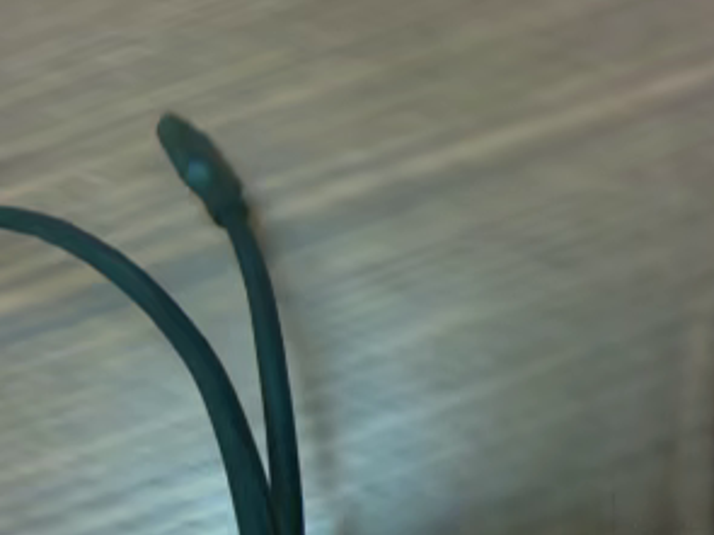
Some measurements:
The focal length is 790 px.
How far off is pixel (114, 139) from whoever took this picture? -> 16.9 cm
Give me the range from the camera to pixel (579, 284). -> 15.1 cm
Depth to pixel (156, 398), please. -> 14.8 cm
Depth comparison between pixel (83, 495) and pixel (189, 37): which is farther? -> pixel (189, 37)
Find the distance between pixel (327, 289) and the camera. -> 15.4 cm
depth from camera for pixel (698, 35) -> 16.9 cm
